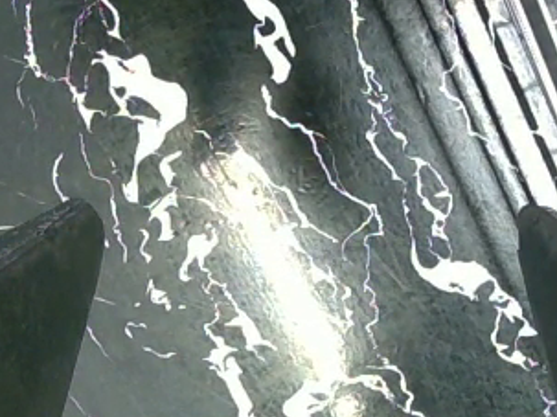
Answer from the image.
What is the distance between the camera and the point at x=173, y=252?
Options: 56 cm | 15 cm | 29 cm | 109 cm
29 cm
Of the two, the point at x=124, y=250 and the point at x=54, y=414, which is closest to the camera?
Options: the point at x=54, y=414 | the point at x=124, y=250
the point at x=54, y=414
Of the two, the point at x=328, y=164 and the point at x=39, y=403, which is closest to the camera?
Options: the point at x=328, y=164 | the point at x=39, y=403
the point at x=39, y=403
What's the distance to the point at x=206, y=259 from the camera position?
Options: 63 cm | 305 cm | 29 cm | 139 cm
29 cm
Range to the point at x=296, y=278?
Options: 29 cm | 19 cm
29 cm
